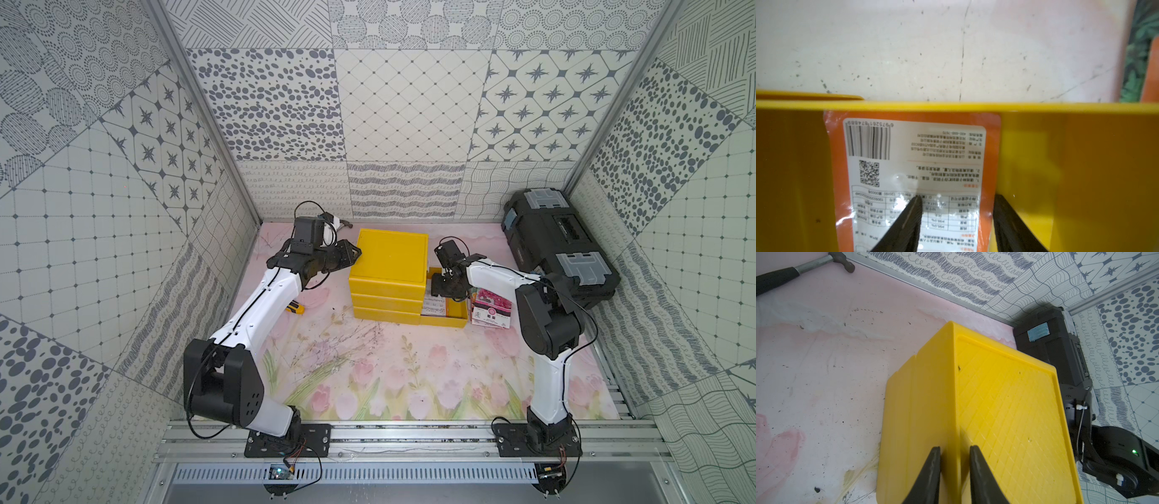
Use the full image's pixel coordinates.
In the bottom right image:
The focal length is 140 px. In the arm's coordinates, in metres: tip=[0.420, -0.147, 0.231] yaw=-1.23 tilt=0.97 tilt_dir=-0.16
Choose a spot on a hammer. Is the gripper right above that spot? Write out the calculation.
Hammer: at (799, 269)
Spot straight below the gripper: (955, 455)
Offset right in the picture ~ -0.178 m
Offset up in the picture ~ 0.249 m
Picture right, in the arm's axes = (cos(yaw), sin(yaw)) = (cos(-1.23), sin(-1.23)) = (0.334, -0.942)
Picture up, in the arm's axes = (-sin(yaw), cos(yaw)) = (0.942, 0.334)
Move = offset right * picture right + offset up * picture up = -0.178 * (0.334, -0.942) + 0.249 * (0.942, 0.334) = (0.175, 0.251) m
Target = tip + move = (0.420, -0.147) + (0.175, 0.251) = (0.595, 0.104) m
Distance to move = sqrt(0.175**2 + 0.251**2) = 0.306 m
Lined up (within 0.02 m)? 0.306 >= 0.02, so no
